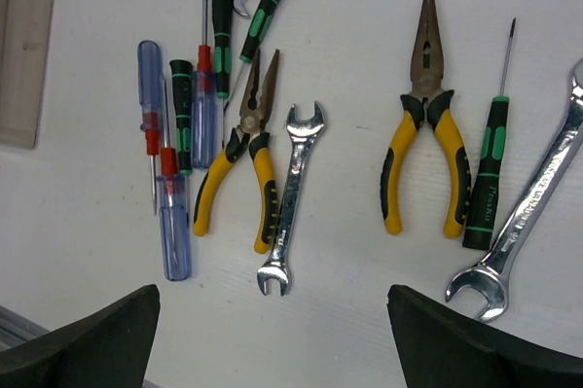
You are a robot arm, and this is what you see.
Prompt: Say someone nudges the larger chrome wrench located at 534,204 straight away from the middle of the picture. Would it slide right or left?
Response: right

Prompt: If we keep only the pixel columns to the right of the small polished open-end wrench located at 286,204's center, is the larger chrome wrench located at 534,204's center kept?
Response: yes

